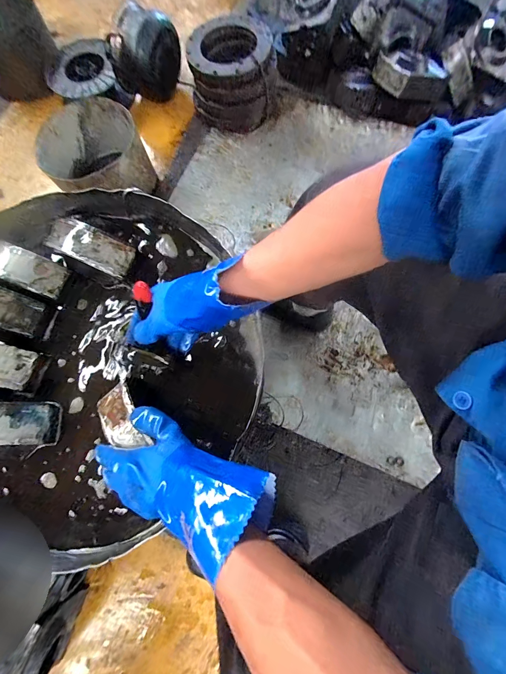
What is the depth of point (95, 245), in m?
0.509
